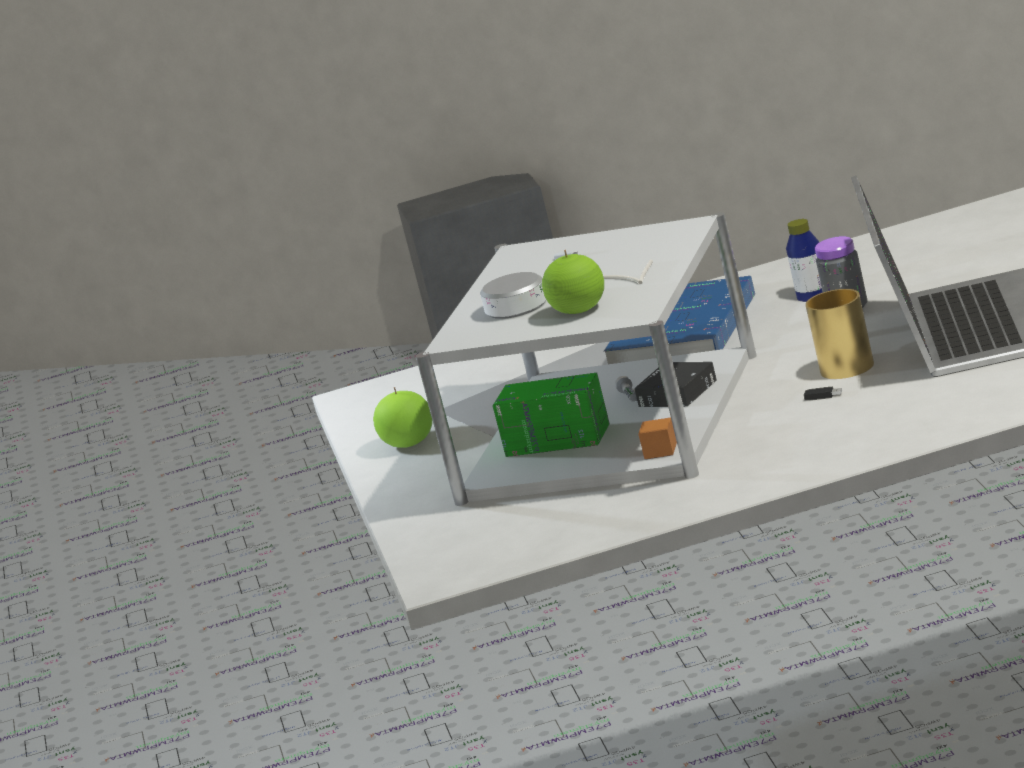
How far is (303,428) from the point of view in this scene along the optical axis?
294.95 inches

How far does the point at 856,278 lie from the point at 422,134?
3098 millimetres

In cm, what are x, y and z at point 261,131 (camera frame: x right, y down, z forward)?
(-59.9, -60.3, 779.3)

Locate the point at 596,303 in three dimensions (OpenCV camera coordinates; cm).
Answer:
(11.0, -10.5, 423.8)

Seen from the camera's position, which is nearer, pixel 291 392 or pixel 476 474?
pixel 476 474

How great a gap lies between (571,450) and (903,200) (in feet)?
9.682

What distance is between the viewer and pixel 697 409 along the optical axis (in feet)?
14.373

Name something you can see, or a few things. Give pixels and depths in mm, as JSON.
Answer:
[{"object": "bottle", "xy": [803, 260], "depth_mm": 4699}]

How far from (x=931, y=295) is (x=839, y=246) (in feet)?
0.481

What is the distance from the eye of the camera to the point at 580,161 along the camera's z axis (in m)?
7.457

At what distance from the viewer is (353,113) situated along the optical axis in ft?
25.138

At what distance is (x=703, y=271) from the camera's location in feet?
24.412

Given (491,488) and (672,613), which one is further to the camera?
(672,613)

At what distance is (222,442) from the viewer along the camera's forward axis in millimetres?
7534

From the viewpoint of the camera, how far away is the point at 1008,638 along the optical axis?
564.0cm

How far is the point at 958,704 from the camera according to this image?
17.903 ft

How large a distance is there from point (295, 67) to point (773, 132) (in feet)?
3.923

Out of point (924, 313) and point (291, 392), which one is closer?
point (924, 313)
